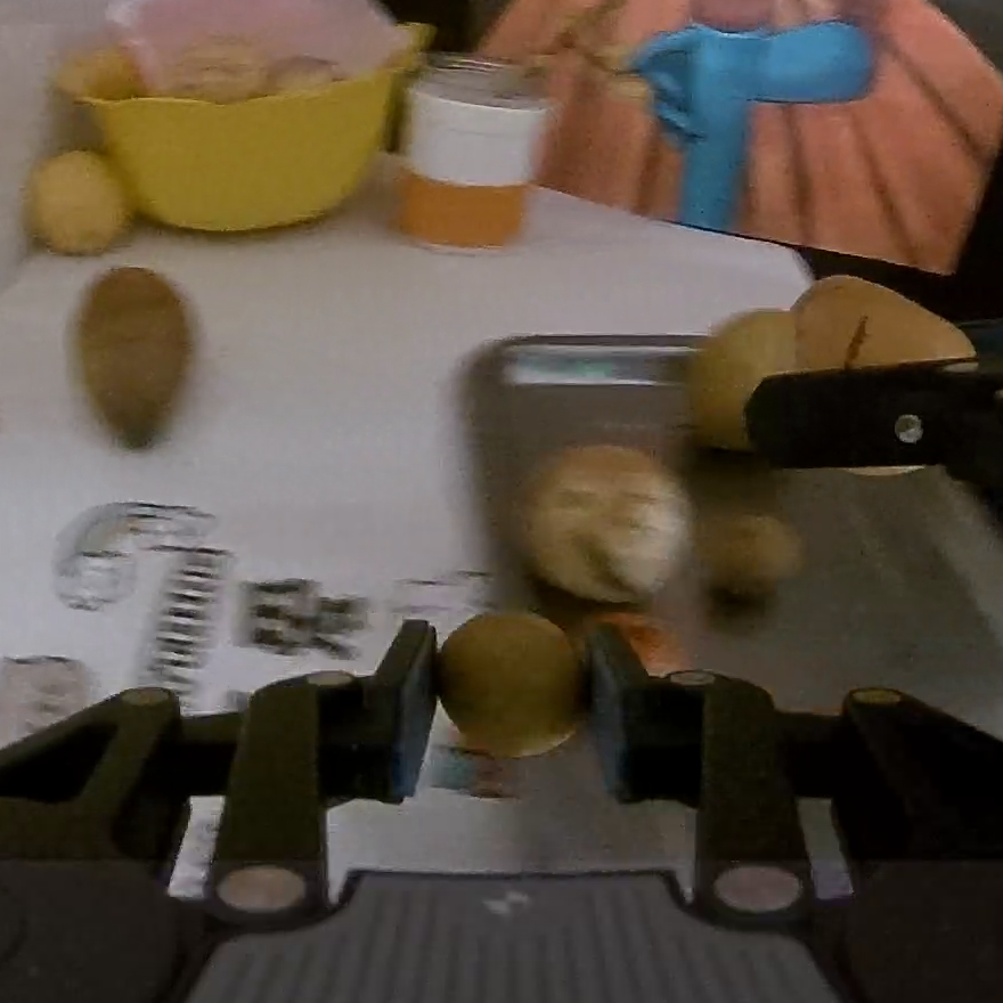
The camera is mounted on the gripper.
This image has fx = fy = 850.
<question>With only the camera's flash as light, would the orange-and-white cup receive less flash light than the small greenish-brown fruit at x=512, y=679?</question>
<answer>yes</answer>
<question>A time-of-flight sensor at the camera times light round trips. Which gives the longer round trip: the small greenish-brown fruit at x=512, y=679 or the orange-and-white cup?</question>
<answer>the orange-and-white cup</answer>
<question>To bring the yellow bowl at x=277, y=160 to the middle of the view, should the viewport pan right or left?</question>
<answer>left</answer>
